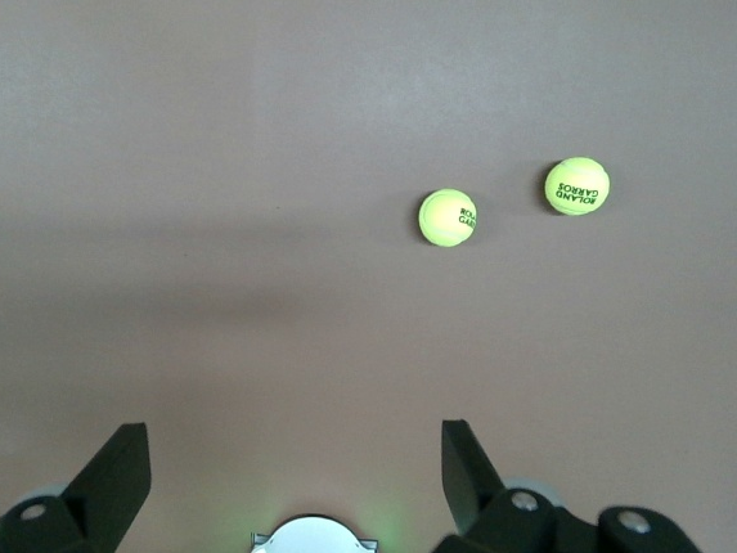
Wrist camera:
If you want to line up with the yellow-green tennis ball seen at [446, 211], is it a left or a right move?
right

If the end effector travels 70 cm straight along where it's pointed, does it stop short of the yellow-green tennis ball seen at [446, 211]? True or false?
False.

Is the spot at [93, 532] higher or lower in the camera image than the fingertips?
Lower.

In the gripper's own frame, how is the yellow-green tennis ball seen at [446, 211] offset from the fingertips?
Right by 15.1 cm, then up by 5.5 cm, then forward by 41.8 cm.

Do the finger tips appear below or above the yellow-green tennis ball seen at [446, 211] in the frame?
Below.

